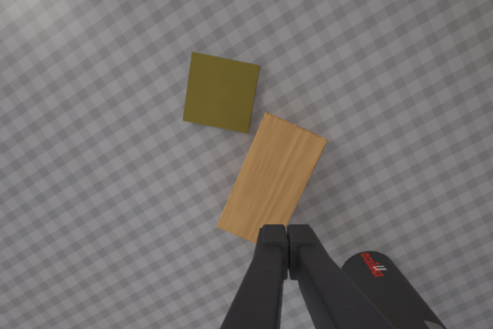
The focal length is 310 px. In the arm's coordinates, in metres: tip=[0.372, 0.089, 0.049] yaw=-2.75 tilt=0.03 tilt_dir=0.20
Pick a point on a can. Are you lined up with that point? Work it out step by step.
Can: at (407, 312)
Where the gripper would land: (279, 186)
Gap right in the picture ~ 0.079 m
Gap up in the picture ~ -0.069 m
Picture right, in the arm's axes = (cos(yaw), sin(yaw)) = (cos(-2.75), sin(-2.75)) = (-0.924, -0.382)
Picture up, in the arm's axes = (-sin(yaw), cos(yaw)) = (0.382, -0.924)
Move = gap right * picture right + gap up * picture up = 0.079 * (-0.924, -0.382) + (-0.069) * (0.382, -0.924) = (-0.099, 0.034) m
New position = tip + move = (0.372, 0.089) + (-0.099, 0.034) = (0.273, 0.123) m
Distance to move = sqrt((-0.099)**2 + 0.034**2) = 0.105 m
Lined up (within 0.02 m)? 0.105 >= 0.02, so no
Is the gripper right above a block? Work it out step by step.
Block: at (271, 178)
Where the gripper would land: (279, 186)
Gap right in the picture ~ -0.005 m
Gap up in the picture ~ 0.005 m
Picture right, in the arm's axes = (cos(yaw), sin(yaw)) = (cos(-2.75), sin(-2.75)) = (-0.924, -0.382)
Picture up, in the arm's axes = (-sin(yaw), cos(yaw)) = (0.382, -0.924)
Move = gap right * picture right + gap up * picture up = -0.005 * (-0.924, -0.382) + 0.005 * (0.382, -0.924) = (0.007, -0.003) m
New position = tip + move = (0.372, 0.089) + (0.007, -0.003) = (0.379, 0.086) m
Distance to move = sqrt(0.007**2 + (-0.003)**2) = 0.008 m
Lined up (within 0.02 m)? 0.008 < 0.02, so yes
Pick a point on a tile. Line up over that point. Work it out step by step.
Tile: at (220, 92)
Where the gripper would land: (279, 186)
Gap right in the picture ~ -0.048 m
Gap up in the picture ~ 0.068 m
Picture right, in the arm's axes = (cos(yaw), sin(yaw)) = (cos(-2.75), sin(-2.75)) = (-0.924, -0.382)
Picture up, in the arm's axes = (-sin(yaw), cos(yaw)) = (0.382, -0.924)
Move = gap right * picture right + gap up * picture up = -0.048 * (-0.924, -0.382) + 0.068 * (0.382, -0.924) = (0.070, -0.044) m
New position = tip + move = (0.372, 0.089) + (0.070, -0.044) = (0.442, 0.045) m
Distance to move = sqrt(0.070**2 + (-0.044)**2) = 0.083 m
Lined up before the move (within 0.02 m)? 0.083 >= 0.02, so no
